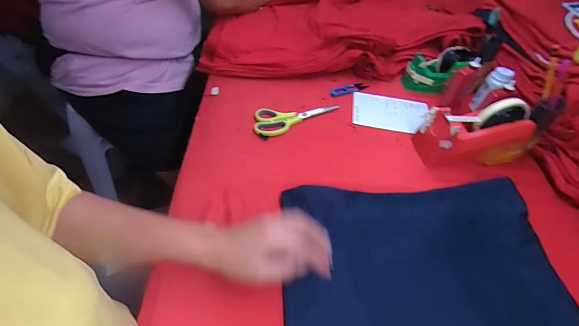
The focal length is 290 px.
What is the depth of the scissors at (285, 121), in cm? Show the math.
Edge pixels: (255, 111), (338, 108)
Real size parallel to the image plane ≈ 16.7 cm
Size in pixels = √((338 - 255)² + (111 - 108)²) = 83 px
Distance = focal length · real size / size in pixels = 290 · 16.7 / 83 = 58.3 cm
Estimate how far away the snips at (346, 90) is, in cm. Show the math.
Edge pixels: (330, 94), (367, 85)
Real size parallel to the image plane ≈ 8.8 cm
Size in pixels = √((367 - 330)² + (94 - 85)²) = 38 px
Distance = focal length · real size / size in pixels = 290 · 8.8 / 38 = 67.2 cm
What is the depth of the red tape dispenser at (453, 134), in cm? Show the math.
Edge pixels: (411, 141), (535, 125)
Real size parallel to the image plane ≈ 22.3 cm
Size in pixels = √((535 - 411)² + (141 - 125)²) = 125 px
Distance = focal length · real size / size in pixels = 290 · 22.3 / 125 = 51.7 cm
